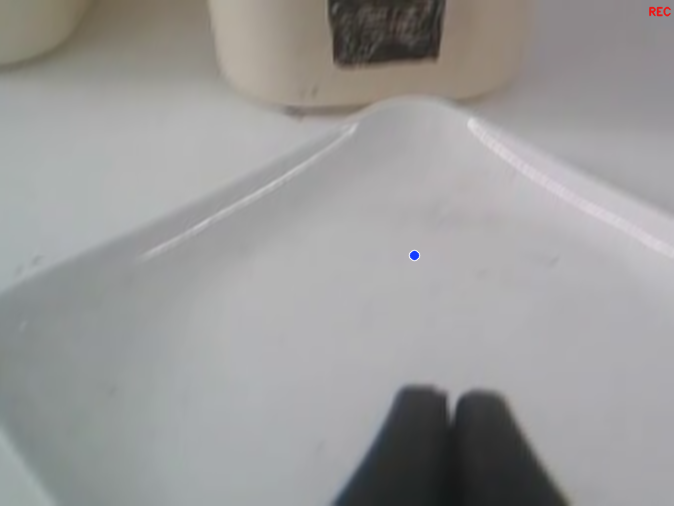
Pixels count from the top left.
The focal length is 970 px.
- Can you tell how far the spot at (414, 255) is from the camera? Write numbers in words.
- four hundred nine millimetres
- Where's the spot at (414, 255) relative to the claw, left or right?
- left
